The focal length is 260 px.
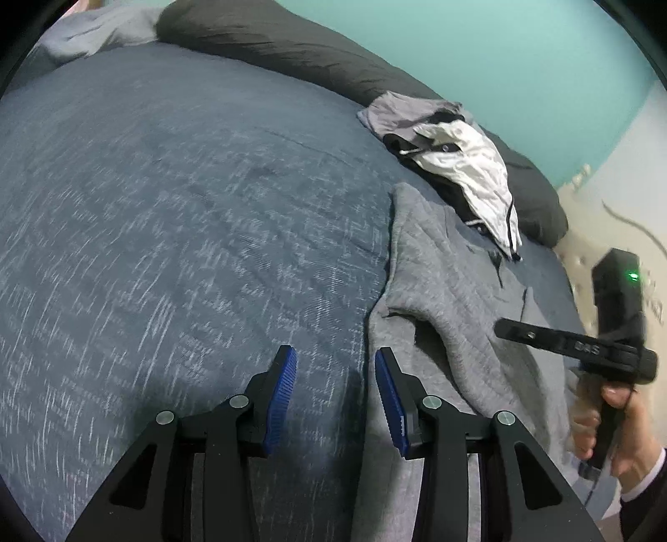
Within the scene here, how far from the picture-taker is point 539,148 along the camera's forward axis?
829 mm

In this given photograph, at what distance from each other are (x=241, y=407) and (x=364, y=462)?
89 mm

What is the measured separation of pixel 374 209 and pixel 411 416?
0.26 m

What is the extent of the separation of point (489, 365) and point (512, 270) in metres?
0.46

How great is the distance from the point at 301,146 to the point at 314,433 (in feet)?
1.06

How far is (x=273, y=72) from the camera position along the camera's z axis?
509mm

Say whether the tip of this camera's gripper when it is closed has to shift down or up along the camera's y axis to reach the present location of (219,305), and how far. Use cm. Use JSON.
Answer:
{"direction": "up", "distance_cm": 2.2}

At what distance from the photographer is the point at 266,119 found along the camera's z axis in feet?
1.03

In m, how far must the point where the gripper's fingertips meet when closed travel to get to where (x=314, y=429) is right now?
0.05

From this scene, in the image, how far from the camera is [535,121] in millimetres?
728

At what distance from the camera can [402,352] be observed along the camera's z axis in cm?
16.2

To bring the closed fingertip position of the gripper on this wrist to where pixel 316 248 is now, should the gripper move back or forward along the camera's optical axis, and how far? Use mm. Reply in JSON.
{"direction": "forward", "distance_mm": 75}

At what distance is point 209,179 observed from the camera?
0.613 feet

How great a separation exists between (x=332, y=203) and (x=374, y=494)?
251 mm

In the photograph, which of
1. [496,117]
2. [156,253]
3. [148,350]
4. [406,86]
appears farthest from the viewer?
[496,117]

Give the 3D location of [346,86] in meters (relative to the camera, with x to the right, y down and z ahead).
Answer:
(0.016, -0.552, 0.574)

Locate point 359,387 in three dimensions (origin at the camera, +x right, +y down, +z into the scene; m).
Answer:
(0.012, 0.065, 0.151)

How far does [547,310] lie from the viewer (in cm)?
57.9

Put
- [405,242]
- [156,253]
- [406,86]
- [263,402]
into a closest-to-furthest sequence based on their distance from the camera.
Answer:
1. [263,402]
2. [156,253]
3. [405,242]
4. [406,86]

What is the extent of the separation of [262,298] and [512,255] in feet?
2.09

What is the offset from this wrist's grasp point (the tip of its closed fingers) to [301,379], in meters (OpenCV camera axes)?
(-0.021, 0.019, 0.006)

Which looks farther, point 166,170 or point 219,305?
point 166,170

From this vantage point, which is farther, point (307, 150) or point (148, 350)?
point (307, 150)

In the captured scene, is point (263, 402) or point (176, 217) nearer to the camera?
point (263, 402)

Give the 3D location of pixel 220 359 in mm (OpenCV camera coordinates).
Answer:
(-61, 39, 118)

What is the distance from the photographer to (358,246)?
23.6cm

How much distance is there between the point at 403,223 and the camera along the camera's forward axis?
0.890ft
